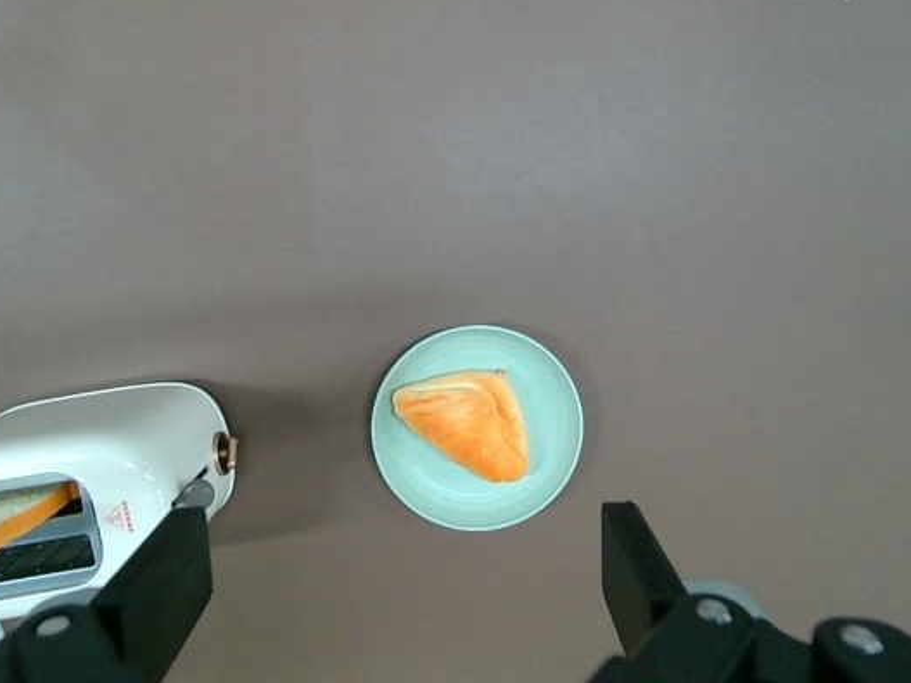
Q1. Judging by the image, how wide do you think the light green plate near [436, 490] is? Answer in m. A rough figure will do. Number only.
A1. 0.20

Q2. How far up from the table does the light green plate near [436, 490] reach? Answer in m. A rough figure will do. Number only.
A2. 0.02

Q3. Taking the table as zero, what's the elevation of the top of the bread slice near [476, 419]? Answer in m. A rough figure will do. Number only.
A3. 0.05

